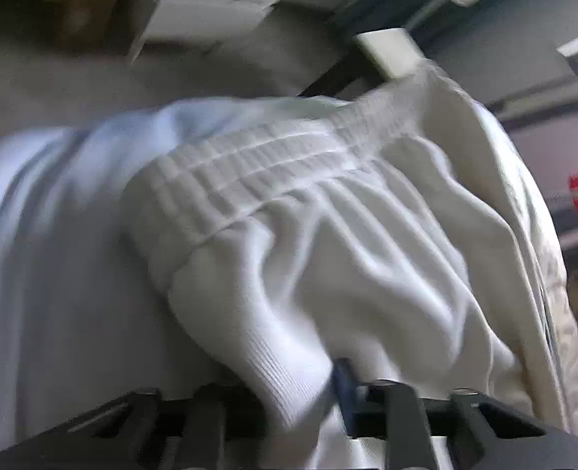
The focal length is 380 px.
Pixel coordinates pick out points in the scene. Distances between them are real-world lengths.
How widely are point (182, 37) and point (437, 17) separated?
4.002ft

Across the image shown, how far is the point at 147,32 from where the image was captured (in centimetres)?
91.5

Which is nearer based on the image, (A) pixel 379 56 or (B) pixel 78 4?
(B) pixel 78 4

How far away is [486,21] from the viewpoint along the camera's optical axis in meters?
1.40

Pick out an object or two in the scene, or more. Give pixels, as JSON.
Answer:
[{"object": "white trousers", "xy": [345, 279]}, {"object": "waistband", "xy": [264, 178]}]

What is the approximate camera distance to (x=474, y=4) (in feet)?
4.48

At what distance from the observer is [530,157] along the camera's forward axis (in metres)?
1.46

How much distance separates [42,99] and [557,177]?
77.44 inches

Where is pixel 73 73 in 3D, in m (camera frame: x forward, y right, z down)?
(0.876, -0.618, -0.481)

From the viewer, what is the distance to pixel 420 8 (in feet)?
4.91

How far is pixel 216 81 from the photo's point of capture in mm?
1194

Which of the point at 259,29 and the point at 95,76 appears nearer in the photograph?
the point at 95,76

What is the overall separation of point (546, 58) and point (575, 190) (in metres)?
0.80

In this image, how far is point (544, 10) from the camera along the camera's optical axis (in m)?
1.23

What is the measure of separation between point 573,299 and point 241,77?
1.53 m

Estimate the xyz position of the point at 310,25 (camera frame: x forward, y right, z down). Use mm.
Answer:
(1699, 97, -1073)

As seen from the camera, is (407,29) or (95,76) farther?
(407,29)

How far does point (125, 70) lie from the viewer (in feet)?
3.23
